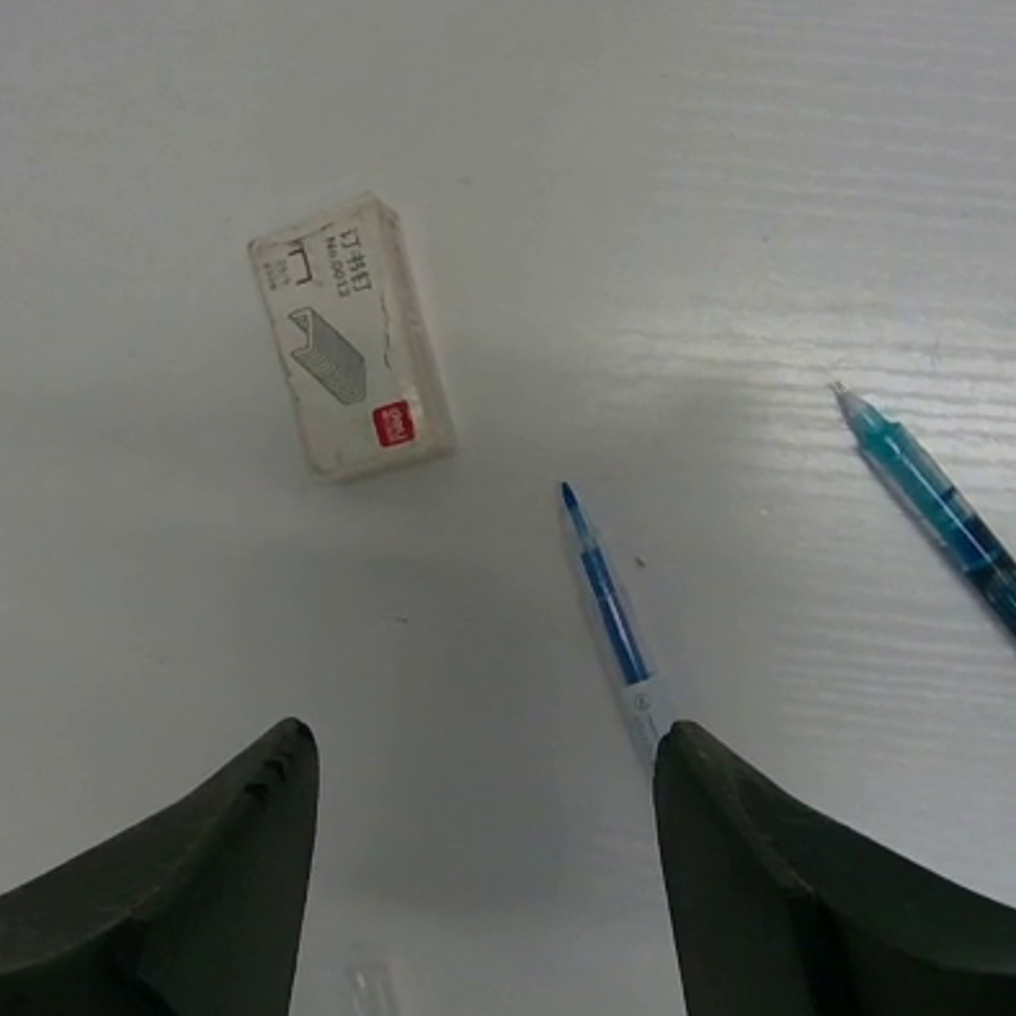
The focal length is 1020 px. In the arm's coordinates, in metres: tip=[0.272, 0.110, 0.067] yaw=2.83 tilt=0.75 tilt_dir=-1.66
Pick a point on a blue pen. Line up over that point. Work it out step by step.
Blue pen: at (906, 468)
Going straight down, the gripper lands at: (561, 646)
Error right in the image ~ 0.072 m
Error up in the image ~ 0.039 m
Image right, in the arm's axes = (cos(yaw), sin(yaw)) = (cos(2.83), sin(2.83)) = (-0.952, 0.307)
Image up, in the arm's axes = (-sin(yaw), cos(yaw)) = (-0.307, -0.952)
Move = error right * image right + error up * image up = 0.072 * (-0.952, 0.307) + 0.039 * (-0.307, -0.952) = (-0.081, -0.015) m
Goal = tip + move = (0.272, 0.110) + (-0.081, -0.015) = (0.191, 0.095) m
Length of the move = sqrt((-0.081)**2 + (-0.015)**2) = 0.082 m
Lined up before the move (within 0.02 m)? 0.082 >= 0.02, so no
